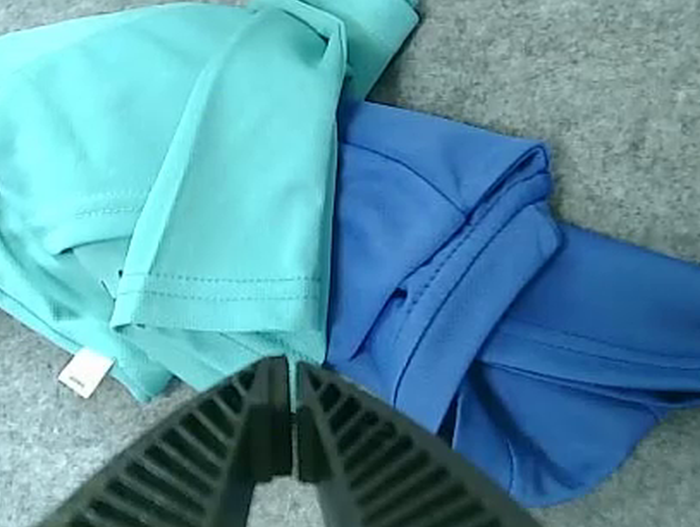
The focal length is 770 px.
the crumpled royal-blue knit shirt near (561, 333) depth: 245 mm
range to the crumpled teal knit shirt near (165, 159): 267 mm
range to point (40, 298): 291 mm
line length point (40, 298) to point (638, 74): 233 mm
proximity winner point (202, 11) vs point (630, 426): Point (630, 426)
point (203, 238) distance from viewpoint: 259 mm
